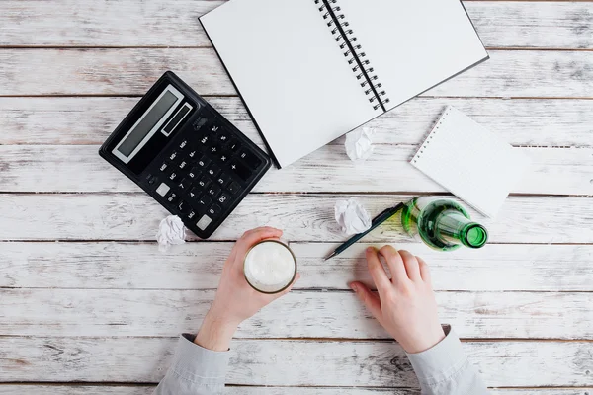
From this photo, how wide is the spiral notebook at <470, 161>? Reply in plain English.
Best guess: 0.103 m.
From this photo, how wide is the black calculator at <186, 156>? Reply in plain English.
Best guess: 0.149 m.
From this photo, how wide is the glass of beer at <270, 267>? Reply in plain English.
Best guess: 0.071 m.
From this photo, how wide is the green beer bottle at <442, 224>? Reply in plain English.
Best guess: 0.066 m.
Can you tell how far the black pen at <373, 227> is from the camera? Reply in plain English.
The camera is 0.925 m from the black pen at <373, 227>.
